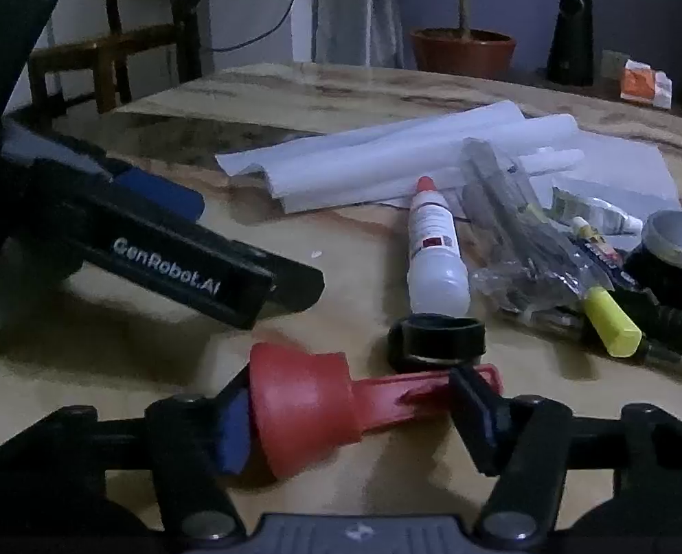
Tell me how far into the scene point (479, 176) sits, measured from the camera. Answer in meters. 0.269 m.
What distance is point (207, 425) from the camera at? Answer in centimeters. 9.9 cm.
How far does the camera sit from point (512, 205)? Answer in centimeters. 22.5 cm.
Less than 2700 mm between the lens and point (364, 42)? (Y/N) Y.
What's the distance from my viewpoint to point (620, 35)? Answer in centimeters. 117.3 cm.
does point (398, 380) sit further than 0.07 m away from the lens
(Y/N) Y.
